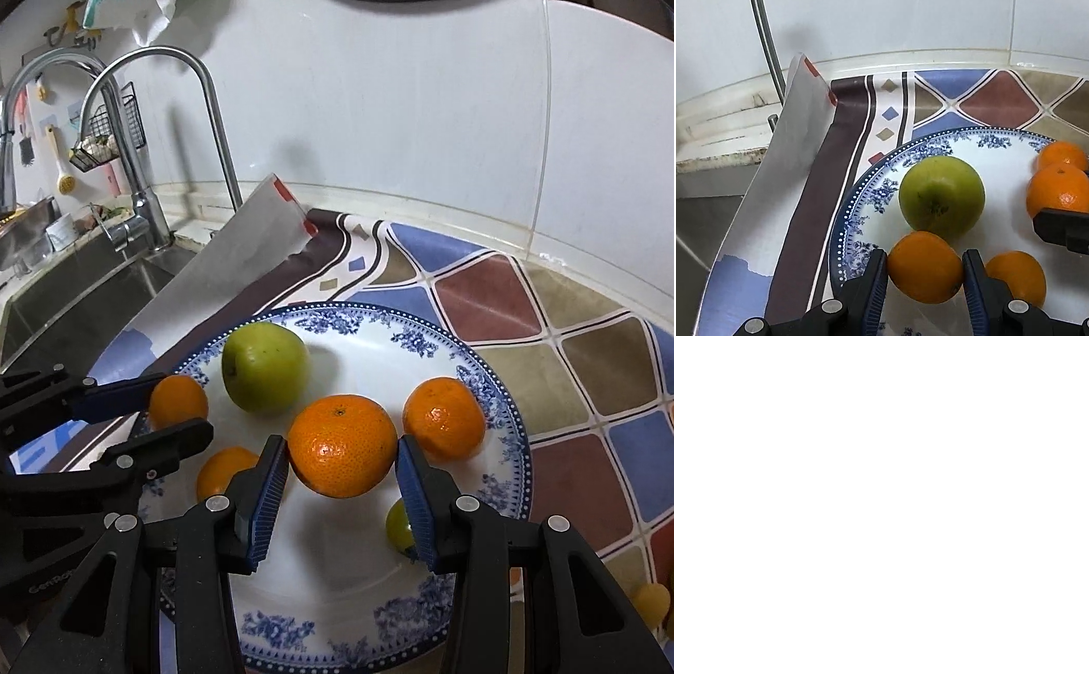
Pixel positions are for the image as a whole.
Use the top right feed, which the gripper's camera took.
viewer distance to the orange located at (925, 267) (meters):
0.101
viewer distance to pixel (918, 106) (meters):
0.280
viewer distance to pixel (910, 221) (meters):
0.145
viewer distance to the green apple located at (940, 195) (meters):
0.135
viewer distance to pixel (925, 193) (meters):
0.137
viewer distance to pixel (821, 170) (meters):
0.228
